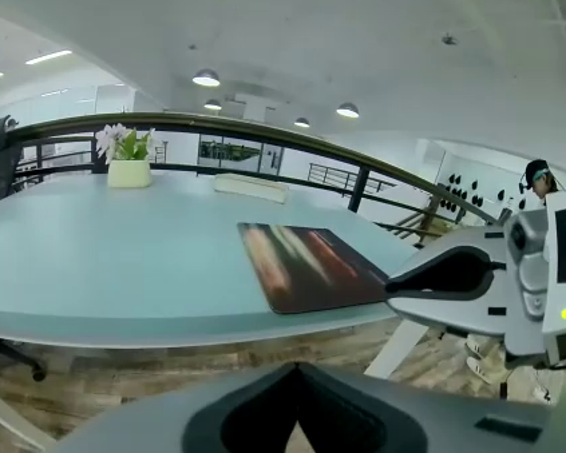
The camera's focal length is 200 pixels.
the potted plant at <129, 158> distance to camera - 49.3 cm
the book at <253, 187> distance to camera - 60.0 cm
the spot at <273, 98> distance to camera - 569.0 cm
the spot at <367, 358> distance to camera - 90.0 cm
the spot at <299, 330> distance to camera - 17.1 cm
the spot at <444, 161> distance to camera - 437.1 cm
